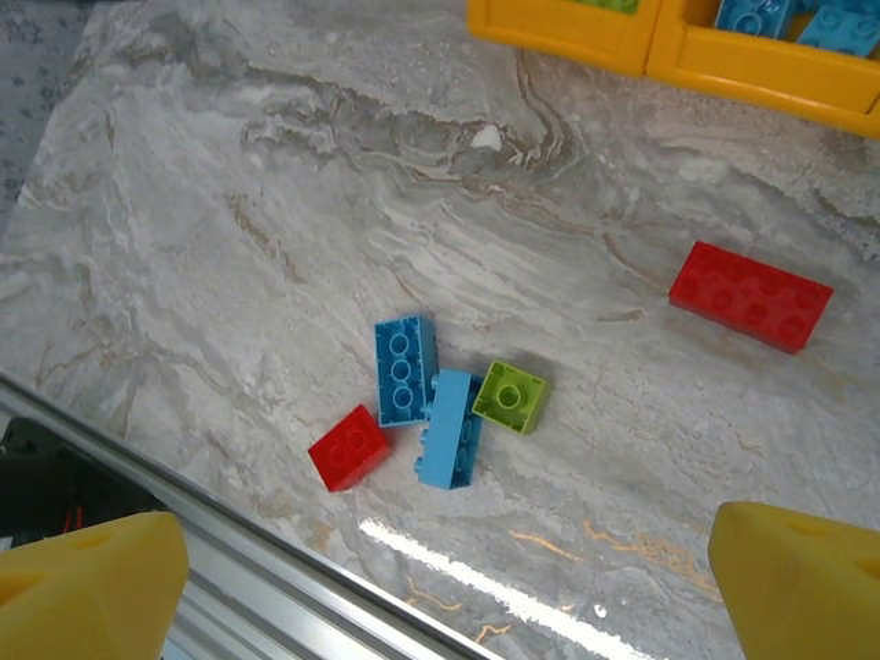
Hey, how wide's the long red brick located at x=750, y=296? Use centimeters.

That'd be about 3.5cm.

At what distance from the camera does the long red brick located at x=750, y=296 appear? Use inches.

It's 10.1in away.

